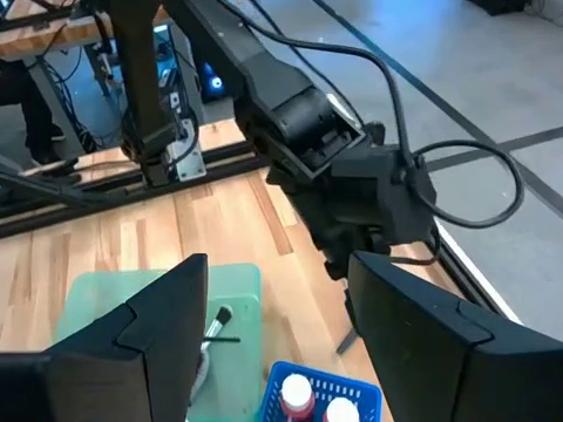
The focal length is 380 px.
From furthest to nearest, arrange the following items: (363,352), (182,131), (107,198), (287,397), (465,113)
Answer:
(465,113) > (182,131) > (107,198) > (363,352) > (287,397)

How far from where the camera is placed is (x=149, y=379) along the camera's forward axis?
6.1 cm

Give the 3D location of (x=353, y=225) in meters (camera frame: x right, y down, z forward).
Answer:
(0.065, 0.013, 0.357)

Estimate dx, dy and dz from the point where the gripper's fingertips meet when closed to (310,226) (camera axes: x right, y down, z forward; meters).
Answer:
(0.025, -0.003, 0.259)

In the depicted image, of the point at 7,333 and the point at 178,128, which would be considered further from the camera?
the point at 178,128

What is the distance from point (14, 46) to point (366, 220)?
156.3 cm

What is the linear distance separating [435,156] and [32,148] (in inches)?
84.66

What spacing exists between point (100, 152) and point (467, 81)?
7.853 feet

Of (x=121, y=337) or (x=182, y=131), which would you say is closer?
(x=121, y=337)

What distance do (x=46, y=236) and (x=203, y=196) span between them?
284 mm

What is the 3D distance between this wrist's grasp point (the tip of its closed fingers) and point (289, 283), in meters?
0.449

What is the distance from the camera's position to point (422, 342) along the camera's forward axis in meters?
0.079

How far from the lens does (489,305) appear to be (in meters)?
0.499

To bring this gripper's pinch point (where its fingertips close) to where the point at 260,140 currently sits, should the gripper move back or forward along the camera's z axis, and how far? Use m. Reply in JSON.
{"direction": "forward", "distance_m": 0.219}

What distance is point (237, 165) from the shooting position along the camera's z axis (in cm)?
71.1

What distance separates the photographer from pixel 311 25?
3243 mm

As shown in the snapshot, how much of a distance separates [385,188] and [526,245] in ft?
5.288

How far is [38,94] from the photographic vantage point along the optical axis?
1.542m

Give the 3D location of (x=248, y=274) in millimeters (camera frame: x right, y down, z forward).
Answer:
(-46, 86, 516)

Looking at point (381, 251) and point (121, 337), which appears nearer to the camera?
point (121, 337)

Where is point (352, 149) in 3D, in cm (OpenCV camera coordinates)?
(5.9, -5.2, 32.7)

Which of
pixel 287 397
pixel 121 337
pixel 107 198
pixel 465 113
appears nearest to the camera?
pixel 121 337

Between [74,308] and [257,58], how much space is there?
0.441 m

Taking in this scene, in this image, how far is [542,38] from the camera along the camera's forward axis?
9.101ft

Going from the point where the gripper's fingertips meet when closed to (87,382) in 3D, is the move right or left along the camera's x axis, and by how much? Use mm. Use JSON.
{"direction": "left", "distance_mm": 23}

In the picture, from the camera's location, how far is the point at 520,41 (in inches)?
108.82

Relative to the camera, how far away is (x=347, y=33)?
10.100 feet
